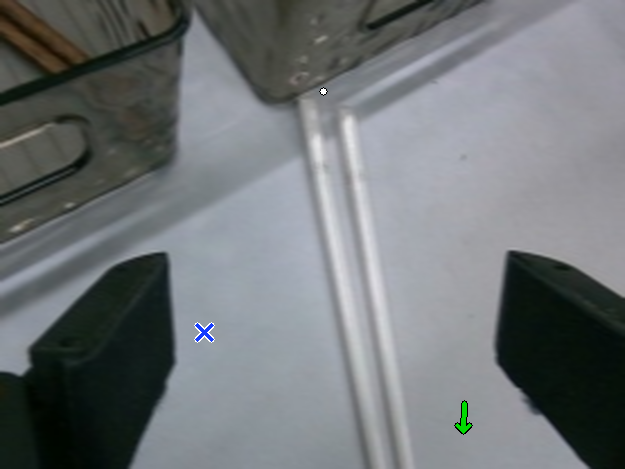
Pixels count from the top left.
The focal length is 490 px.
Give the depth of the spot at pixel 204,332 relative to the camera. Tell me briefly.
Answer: The estimated depth of the spot at pixel 204,332 from the camera is 0.174 meters.
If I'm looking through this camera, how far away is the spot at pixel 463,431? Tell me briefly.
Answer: The depth of the spot at pixel 463,431 is 0.189 meters.
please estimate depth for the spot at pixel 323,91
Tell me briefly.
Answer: The distance from the camera to the spot at pixel 323,91 is 0.216 meters.
